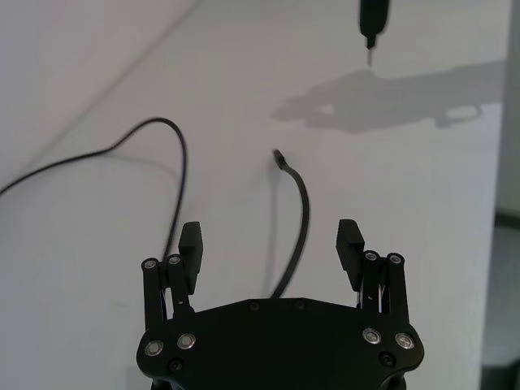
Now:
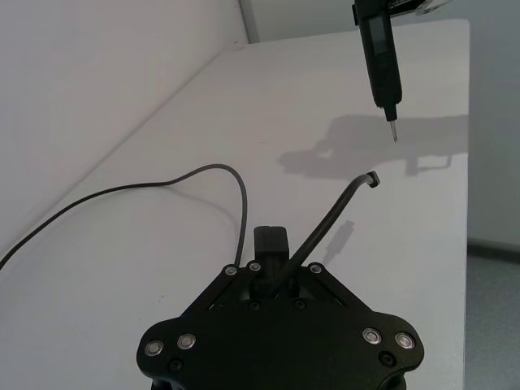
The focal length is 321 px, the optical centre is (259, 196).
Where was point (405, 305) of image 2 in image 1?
[433, 371]
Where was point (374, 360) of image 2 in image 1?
on the gripper
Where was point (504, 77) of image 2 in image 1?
out of view
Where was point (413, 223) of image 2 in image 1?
[456, 252]
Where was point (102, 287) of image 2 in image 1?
[86, 293]
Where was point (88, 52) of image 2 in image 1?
[82, 12]
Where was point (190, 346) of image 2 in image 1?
on the gripper
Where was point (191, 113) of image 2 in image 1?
[202, 82]
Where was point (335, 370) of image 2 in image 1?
on the gripper
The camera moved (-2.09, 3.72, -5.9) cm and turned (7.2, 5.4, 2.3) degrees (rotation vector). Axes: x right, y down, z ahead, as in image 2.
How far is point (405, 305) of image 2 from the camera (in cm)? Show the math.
In image 1: (433, 371)
Lens distortion: small
Corrected for the turn = (433, 371) rotated by (-7.2, -5.4, -2.3) degrees = (415, 410)
Shift in y = 410 - 305 = 105 px
Pixels from centre = 410 - 196 = 214 px
Depth = (focal length * move down - pixels from centre * move ahead) / shift = (321 * 3.72 - 214 * (-5.9)) / 105 = (1194.12 - (-1262.6)) / 105 = 2456.72 / 105 = 23.4 cm
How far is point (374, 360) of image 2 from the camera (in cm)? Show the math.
In image 1: it moves with the camera, so can't triangulate
Depth by eye ≈ 9.6 cm
